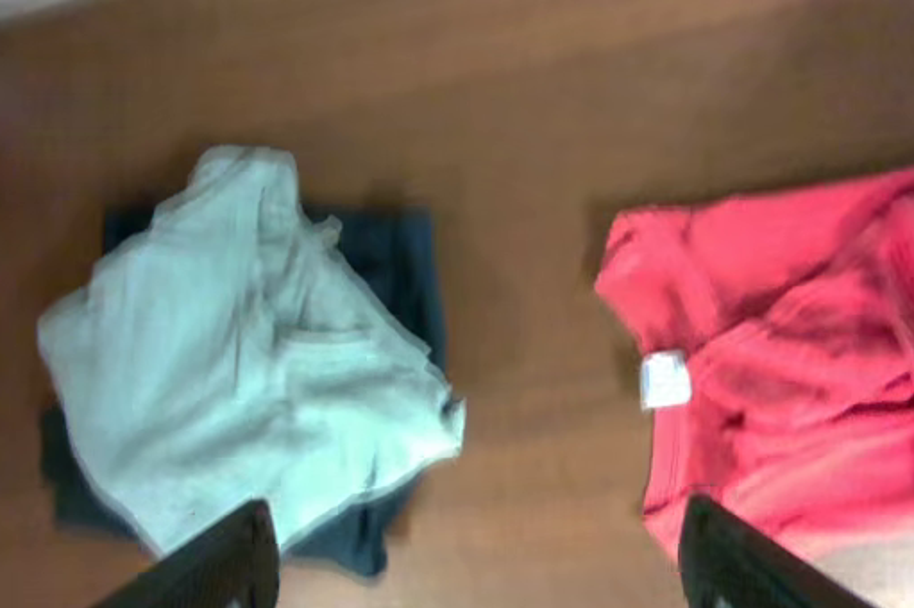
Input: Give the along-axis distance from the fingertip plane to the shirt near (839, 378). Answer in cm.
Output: Roughly 23.5 centimetres
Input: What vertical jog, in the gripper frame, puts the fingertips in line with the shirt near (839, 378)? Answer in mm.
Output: 115 millimetres down
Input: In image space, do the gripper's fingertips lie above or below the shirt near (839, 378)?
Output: Below
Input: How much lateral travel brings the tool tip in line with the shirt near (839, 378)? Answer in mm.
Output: 221 millimetres right
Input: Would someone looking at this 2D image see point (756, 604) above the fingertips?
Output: No
